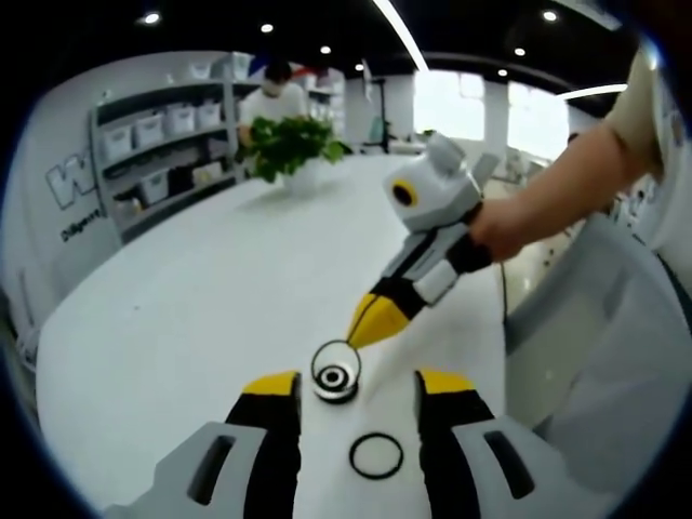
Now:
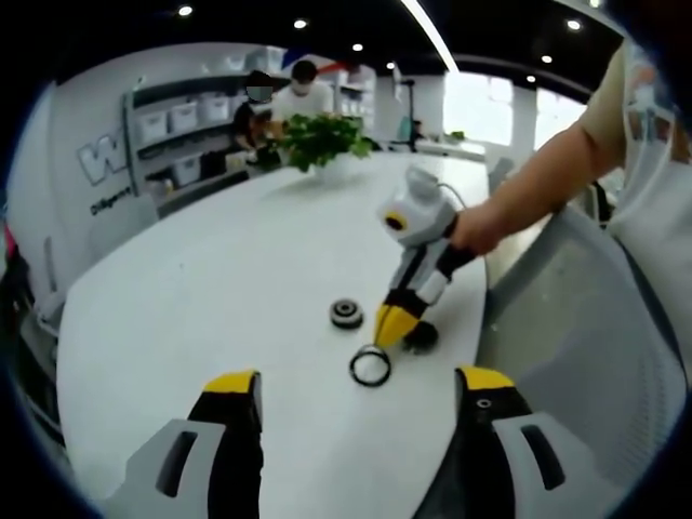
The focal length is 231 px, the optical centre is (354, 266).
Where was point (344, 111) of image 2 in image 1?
[313, 116]
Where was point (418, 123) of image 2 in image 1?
[389, 124]
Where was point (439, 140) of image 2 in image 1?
[411, 139]
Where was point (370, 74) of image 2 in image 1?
[338, 76]
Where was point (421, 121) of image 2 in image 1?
[391, 122]
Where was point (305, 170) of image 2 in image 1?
[272, 180]
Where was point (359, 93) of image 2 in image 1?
[328, 97]
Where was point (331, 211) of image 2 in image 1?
[303, 227]
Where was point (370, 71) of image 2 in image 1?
[338, 74]
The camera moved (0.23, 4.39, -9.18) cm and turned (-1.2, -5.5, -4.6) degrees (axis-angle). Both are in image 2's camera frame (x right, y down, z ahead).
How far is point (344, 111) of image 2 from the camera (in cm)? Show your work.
Same point in image 1: (313, 116)
Lens distortion: too large to triangulate
Depth by eye ≈ 321.5 cm
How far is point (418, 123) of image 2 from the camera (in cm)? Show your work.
Same point in image 1: (389, 124)
Lens distortion: too large to triangulate
Depth by eye ≈ 436.4 cm
